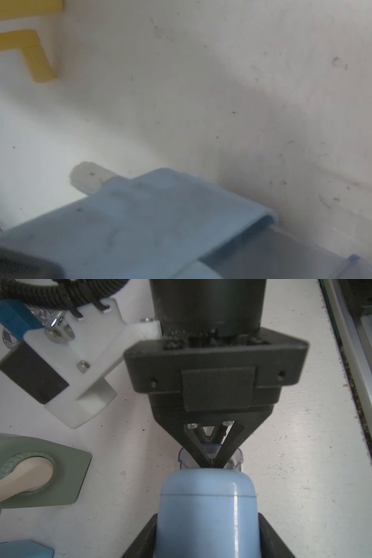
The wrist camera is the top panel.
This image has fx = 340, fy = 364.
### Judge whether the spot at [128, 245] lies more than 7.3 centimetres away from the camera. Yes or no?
yes

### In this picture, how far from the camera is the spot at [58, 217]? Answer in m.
0.120

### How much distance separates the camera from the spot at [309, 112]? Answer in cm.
9.6

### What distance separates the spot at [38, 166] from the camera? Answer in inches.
11.3

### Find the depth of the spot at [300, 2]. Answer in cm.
9.3

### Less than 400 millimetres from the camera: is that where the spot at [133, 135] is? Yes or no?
yes

